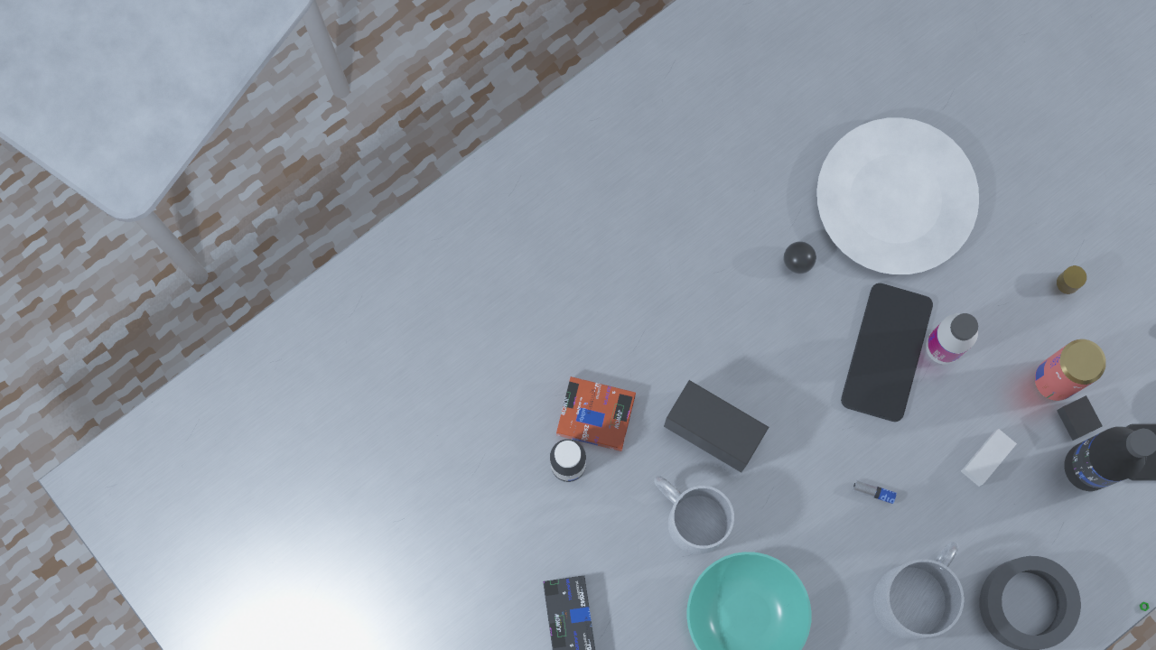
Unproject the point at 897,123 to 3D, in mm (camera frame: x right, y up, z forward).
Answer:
(396, 250, 2373)

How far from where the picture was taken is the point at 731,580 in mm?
2275

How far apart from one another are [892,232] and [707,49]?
328 mm

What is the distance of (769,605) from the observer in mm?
2275

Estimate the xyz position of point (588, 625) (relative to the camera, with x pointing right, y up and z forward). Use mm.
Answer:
(12, -351, 2240)

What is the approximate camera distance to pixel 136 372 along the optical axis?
3.03 m

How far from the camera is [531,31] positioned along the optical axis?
313.7cm

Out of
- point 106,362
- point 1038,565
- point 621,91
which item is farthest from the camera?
point 106,362

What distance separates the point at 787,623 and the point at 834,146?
587 mm

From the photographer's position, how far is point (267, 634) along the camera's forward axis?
89.55 inches

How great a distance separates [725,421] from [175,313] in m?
1.16

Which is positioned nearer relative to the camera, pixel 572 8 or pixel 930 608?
pixel 930 608

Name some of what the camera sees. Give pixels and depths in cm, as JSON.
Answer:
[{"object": "mug", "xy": [697, 516], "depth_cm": 229.5}, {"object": "bottle", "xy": [1108, 458], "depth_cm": 215.1}]

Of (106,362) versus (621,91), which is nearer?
(621,91)

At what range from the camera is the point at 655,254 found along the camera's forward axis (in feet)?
7.74

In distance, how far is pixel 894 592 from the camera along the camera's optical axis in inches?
89.68

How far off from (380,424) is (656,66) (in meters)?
0.57

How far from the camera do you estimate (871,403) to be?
2.32 metres
